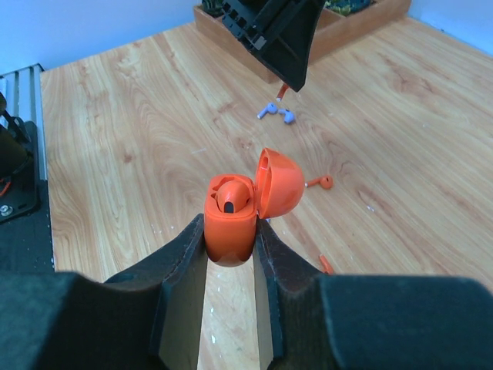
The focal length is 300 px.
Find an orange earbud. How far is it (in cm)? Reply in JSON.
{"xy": [326, 181], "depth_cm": 35.9}
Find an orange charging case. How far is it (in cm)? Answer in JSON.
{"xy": [235, 200], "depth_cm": 11.2}
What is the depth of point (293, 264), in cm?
8.8
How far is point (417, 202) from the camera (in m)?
0.339
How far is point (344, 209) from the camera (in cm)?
34.4
